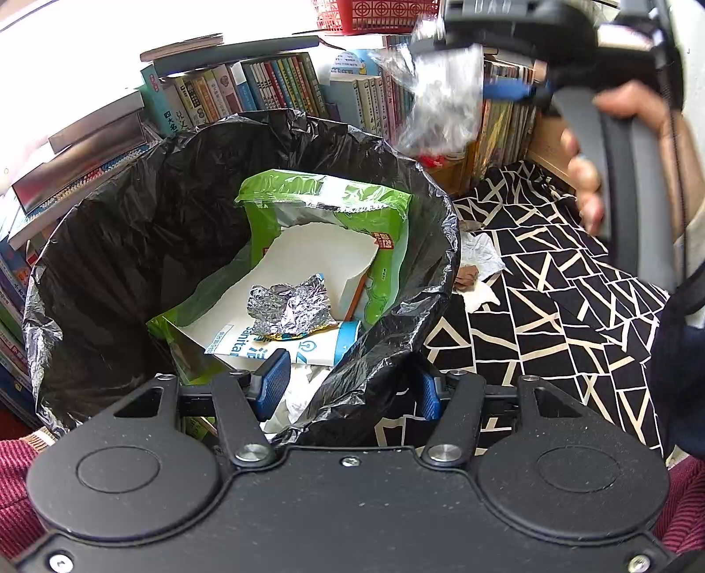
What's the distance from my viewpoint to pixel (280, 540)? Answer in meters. 0.043
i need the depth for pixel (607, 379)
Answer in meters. 0.336
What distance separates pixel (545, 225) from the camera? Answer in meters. 0.566
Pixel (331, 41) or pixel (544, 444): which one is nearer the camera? pixel (544, 444)
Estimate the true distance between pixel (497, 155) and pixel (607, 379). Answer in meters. 0.448
